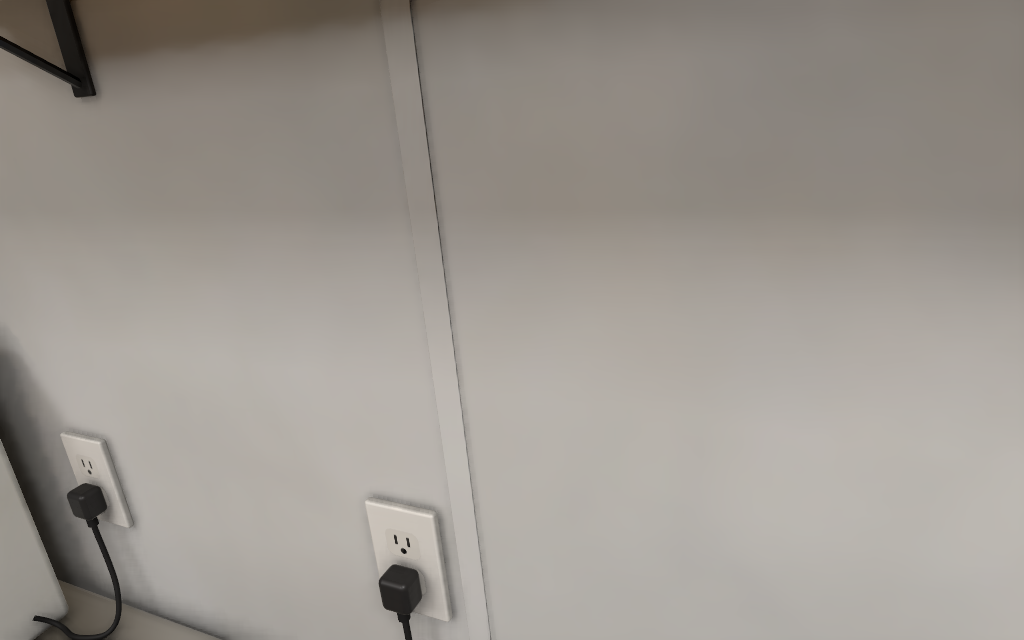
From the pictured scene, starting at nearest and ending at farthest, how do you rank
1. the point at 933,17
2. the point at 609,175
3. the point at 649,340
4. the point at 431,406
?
the point at 933,17 → the point at 609,175 → the point at 649,340 → the point at 431,406

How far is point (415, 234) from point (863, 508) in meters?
0.334

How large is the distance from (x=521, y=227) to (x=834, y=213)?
0.595ft

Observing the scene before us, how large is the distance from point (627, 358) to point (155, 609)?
0.723 metres

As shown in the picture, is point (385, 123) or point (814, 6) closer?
point (814, 6)

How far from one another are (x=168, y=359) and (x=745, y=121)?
0.547m

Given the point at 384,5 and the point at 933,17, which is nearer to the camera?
the point at 933,17

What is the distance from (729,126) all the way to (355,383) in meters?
0.342

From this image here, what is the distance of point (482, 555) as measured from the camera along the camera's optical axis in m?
0.546

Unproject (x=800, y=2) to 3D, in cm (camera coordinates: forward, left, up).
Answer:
(32.2, -14.1, 15.5)

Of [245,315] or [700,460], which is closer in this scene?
[700,460]

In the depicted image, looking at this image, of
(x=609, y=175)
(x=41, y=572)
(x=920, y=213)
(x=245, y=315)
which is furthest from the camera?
(x=41, y=572)

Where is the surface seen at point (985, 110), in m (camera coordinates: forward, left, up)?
(0.307, -0.220, 0.097)

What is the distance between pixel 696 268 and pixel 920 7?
6.39 inches

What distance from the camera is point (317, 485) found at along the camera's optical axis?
60.1cm

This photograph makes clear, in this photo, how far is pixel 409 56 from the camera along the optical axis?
0.414 m

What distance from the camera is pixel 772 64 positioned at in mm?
336

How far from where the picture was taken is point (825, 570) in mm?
423

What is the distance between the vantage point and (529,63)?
38.6cm

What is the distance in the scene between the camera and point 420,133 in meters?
0.430

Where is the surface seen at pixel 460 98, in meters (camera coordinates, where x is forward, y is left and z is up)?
(0.412, 0.032, 0.138)

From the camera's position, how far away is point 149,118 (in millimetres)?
527

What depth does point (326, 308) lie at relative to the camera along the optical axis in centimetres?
52.0
